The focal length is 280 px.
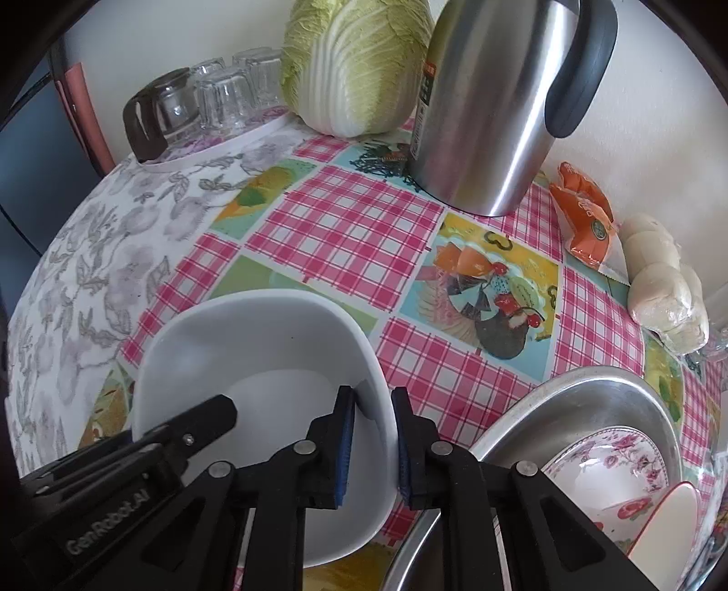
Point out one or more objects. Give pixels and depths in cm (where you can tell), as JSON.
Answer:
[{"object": "orange packet", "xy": [587, 214], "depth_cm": 18.7}, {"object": "napa cabbage", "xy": [360, 59]}, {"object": "white dish", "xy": [669, 523]}, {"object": "white square bowl", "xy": [255, 346], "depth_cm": 13.3}, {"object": "floral plate", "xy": [614, 459]}, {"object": "steel basin", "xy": [605, 391]}]

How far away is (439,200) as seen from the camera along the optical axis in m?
0.231

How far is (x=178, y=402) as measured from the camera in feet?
0.349

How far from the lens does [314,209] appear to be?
21.0cm

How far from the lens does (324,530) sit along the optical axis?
0.086m

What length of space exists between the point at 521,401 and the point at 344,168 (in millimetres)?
243

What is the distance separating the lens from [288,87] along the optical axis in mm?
204

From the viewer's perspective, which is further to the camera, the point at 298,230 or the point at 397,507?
the point at 298,230

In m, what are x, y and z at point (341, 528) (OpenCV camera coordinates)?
(-0.010, 0.078, 0.083)

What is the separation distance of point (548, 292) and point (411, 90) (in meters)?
0.226

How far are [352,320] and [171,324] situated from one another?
0.261 feet

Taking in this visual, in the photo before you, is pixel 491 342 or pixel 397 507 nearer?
pixel 397 507

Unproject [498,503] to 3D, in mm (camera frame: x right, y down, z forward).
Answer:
(37, 52, 61)

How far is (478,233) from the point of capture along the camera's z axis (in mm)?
215

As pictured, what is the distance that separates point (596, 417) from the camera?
10.4 cm

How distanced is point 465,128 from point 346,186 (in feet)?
0.375

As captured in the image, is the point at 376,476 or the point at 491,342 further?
the point at 491,342

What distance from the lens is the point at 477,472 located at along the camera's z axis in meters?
0.066
